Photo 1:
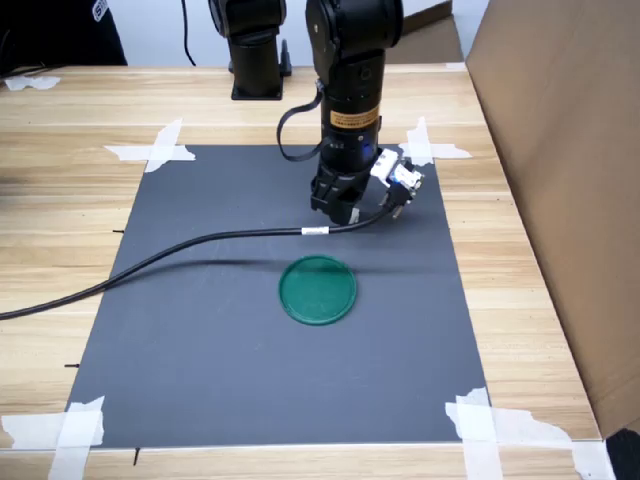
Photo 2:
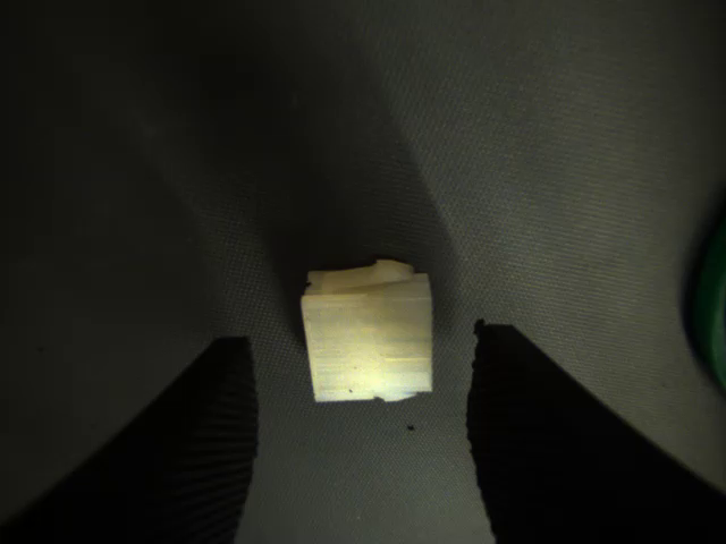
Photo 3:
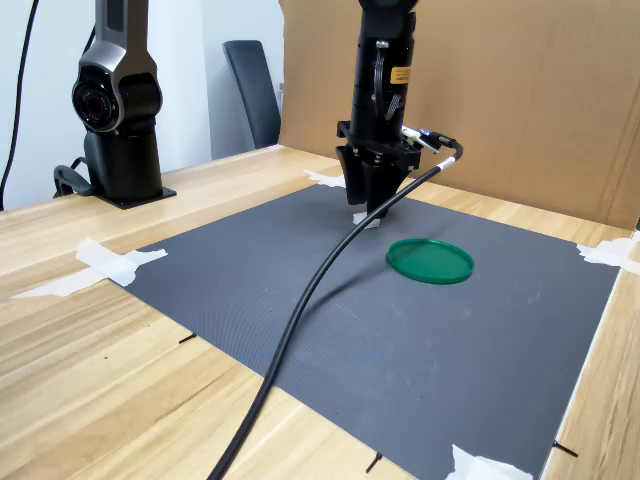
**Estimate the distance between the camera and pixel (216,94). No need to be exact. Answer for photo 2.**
12 centimetres.

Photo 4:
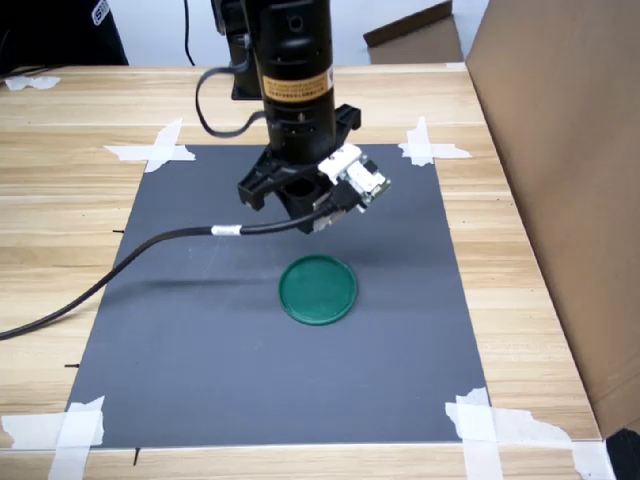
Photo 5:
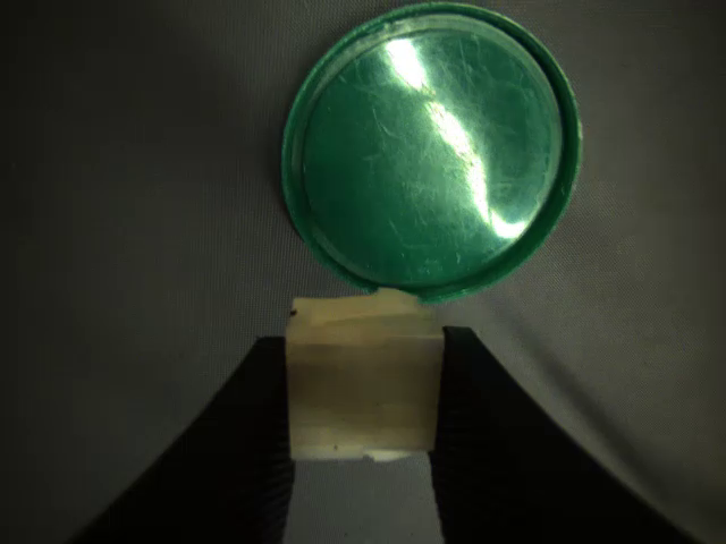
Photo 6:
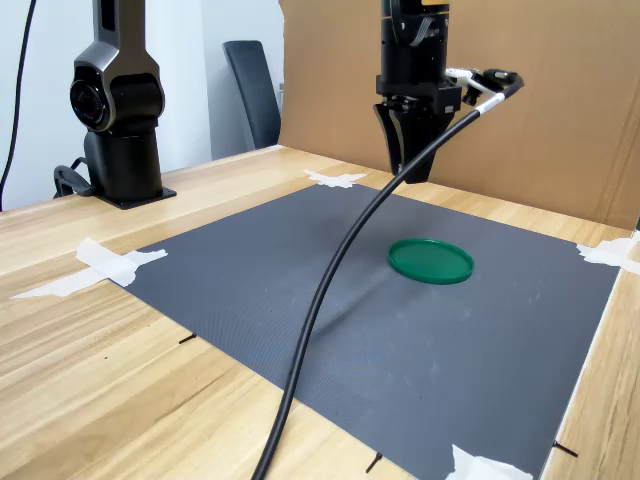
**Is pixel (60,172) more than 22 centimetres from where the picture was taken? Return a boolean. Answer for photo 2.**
False

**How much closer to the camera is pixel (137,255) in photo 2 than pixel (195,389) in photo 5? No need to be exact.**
8 centimetres.

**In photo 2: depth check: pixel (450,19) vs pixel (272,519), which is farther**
Pixel (272,519).

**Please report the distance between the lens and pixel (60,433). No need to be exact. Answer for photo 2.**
15 centimetres.

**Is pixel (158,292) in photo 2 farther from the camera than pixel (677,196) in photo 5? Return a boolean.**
False

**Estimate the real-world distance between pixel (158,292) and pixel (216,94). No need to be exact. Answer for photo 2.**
4 centimetres.

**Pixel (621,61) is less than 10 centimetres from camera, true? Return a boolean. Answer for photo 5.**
False

